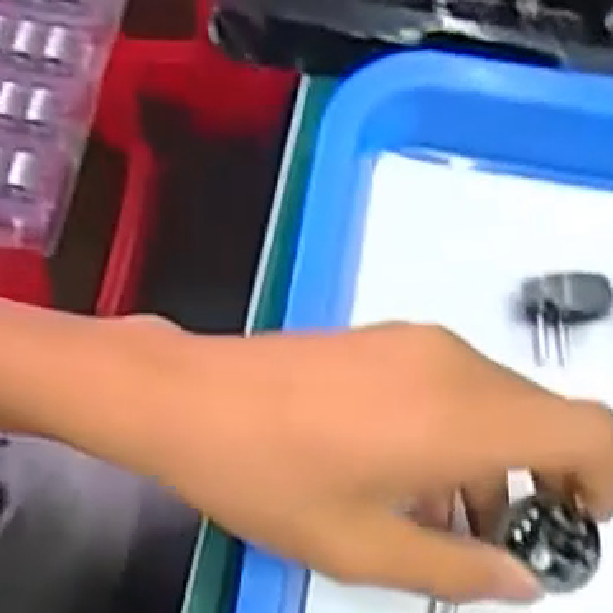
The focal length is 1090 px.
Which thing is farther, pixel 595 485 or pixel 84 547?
pixel 84 547

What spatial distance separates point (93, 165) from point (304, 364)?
37.77 inches

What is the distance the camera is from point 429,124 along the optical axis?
412 mm

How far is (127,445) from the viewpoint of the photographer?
1.037 ft

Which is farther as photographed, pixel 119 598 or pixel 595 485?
pixel 119 598

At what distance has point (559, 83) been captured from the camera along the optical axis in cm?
40.4

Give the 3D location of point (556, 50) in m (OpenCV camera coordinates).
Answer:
(0.086, -0.090, 0.406)

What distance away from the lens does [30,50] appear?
0.647m

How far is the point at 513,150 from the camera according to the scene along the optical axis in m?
0.420

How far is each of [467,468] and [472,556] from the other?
0.029 meters

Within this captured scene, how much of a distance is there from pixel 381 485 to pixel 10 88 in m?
0.427

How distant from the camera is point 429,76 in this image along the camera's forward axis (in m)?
0.402

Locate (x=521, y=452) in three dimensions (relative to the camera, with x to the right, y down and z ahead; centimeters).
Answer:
(5.7, 4.0, 30.5)

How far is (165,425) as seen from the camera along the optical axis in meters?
0.310

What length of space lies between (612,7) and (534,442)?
0.205 metres

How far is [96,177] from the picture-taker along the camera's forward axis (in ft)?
4.036

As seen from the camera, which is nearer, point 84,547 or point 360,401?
point 360,401

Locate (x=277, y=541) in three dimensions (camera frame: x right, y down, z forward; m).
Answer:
(-0.009, 0.068, 0.317)

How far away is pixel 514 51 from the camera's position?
15.96 inches

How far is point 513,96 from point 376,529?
17.5 cm

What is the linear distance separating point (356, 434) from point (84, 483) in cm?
24.4
